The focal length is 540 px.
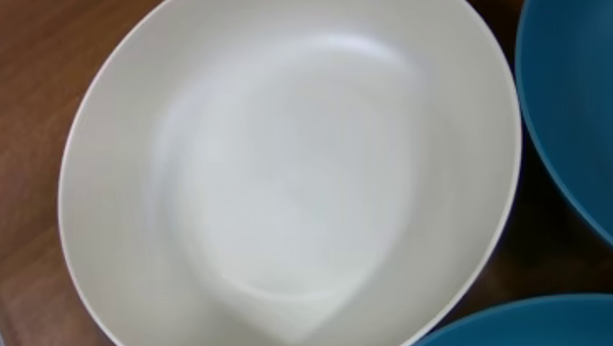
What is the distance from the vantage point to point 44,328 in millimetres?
284

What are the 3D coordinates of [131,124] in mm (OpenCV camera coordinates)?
(-89, -24, 279)

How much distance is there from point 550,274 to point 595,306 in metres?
0.053

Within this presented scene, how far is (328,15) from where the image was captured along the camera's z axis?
0.934 ft

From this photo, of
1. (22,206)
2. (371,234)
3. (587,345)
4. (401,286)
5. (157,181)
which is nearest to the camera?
(587,345)

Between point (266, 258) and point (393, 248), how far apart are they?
0.201 ft

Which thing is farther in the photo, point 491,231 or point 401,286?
point 401,286

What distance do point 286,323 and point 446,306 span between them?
8.6 centimetres

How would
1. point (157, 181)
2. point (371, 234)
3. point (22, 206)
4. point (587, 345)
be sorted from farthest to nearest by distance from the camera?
point (22, 206) → point (157, 181) → point (371, 234) → point (587, 345)

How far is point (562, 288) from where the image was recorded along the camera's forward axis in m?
0.218

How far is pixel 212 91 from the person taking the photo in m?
0.297

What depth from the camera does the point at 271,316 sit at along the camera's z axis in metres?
0.246

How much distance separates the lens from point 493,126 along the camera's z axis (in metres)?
0.215

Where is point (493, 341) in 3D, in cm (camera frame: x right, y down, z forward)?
(6.6, 5.9, 18.5)

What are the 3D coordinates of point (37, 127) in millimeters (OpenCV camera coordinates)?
(-165, -27, 339)

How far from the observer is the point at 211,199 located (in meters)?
0.281

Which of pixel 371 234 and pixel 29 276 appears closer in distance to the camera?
pixel 371 234

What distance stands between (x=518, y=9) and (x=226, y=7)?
0.149 m

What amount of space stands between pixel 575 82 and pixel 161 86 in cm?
20.1

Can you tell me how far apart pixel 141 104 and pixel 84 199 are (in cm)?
5.8

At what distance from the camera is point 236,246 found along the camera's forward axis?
0.267m

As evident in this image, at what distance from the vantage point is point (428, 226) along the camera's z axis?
23.7cm

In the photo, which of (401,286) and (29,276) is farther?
(29,276)
